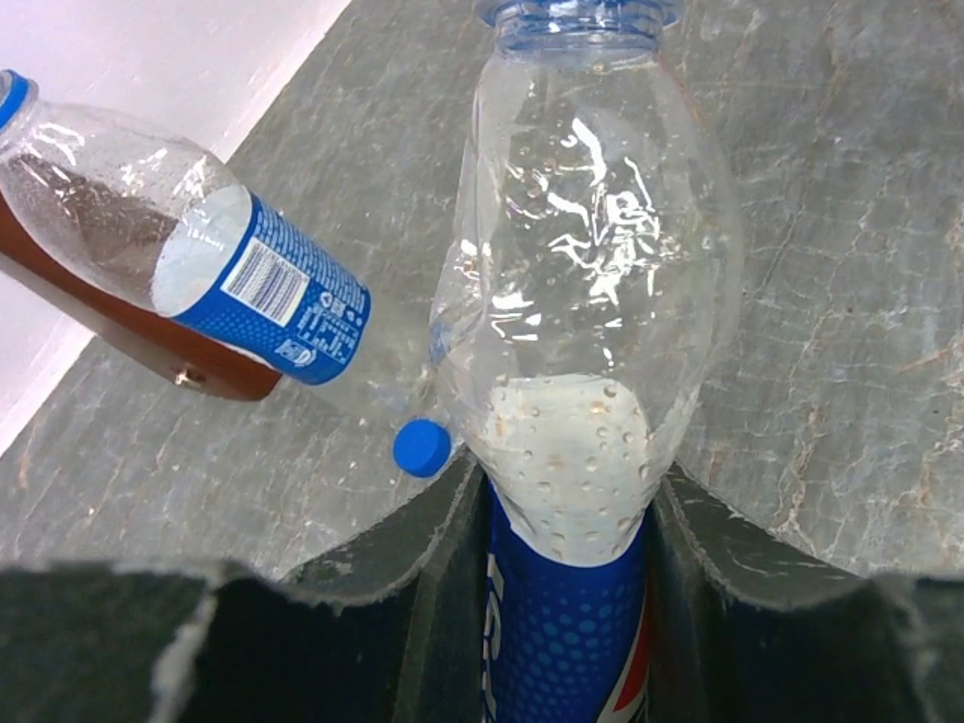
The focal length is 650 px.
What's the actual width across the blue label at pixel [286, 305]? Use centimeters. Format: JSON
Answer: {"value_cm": 7.0}
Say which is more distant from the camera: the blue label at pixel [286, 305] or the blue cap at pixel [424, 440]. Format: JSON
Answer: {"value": "blue cap"}
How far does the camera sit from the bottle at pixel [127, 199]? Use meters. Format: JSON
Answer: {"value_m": 0.226}
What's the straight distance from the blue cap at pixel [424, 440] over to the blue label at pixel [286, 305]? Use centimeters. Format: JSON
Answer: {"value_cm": 10.3}
